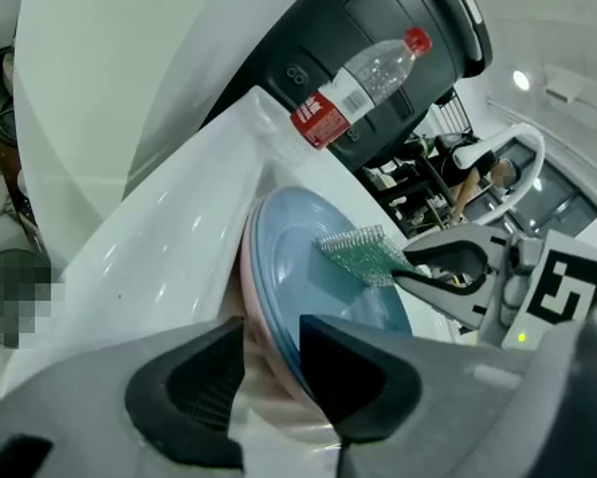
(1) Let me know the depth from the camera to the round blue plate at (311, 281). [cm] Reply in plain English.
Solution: The camera is separated from the round blue plate at (311, 281) by 17.2 cm.
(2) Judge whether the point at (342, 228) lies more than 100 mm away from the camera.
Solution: yep
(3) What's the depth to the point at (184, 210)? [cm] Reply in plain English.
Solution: The distance between the lens and the point at (184, 210) is 9.9 cm.
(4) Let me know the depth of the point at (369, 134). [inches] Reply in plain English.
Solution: From the viewpoint of this photo, the point at (369, 134) is 21.9 in away.
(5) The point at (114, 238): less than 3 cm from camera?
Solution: nope
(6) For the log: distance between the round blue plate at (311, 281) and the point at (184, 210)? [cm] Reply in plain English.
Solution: Measured point to point, the round blue plate at (311, 281) and the point at (184, 210) are 11.5 cm apart.
